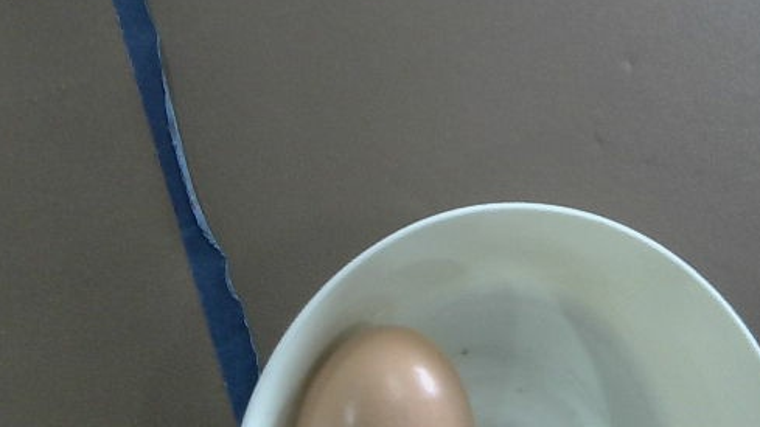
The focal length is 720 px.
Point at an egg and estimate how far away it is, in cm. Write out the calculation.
Position in the image: (380, 416)
Endpoints: (302, 402), (467, 402)
Apparent size = 467 − 302 = 165 px
Physical size ≈ 3.8 cm
Depth = focal length × physical size ÷ apparent size = 720 × 3.8 ÷ 165 = 16.6 cm
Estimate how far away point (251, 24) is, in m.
0.23
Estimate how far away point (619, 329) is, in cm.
19.5
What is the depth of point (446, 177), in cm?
21.9
